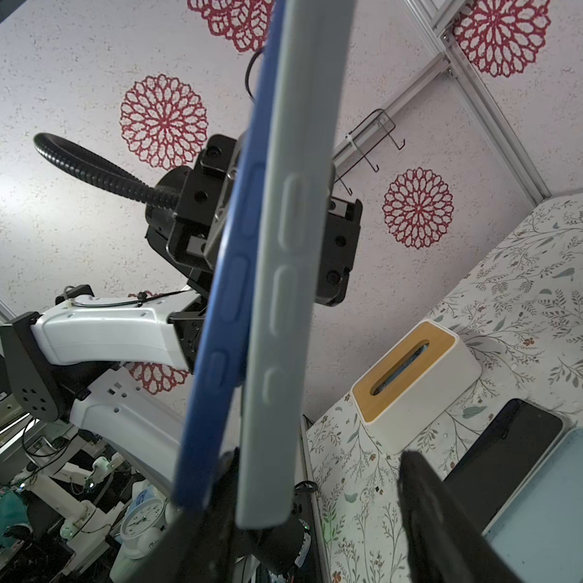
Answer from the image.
How would you describe where the pale blue-grey phone case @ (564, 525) is, relative to the fingers, on all three gripper axes? Roughly is fine.
Answer: 20 cm right; 20 cm down; 10 cm forward
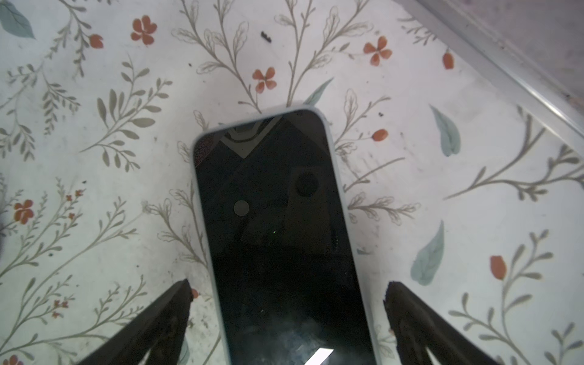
How would you describe where the phone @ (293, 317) is, relative to the fingers, on all three gripper axes? Roughly is fine.
Answer: 0 cm right; 2 cm down; 0 cm forward
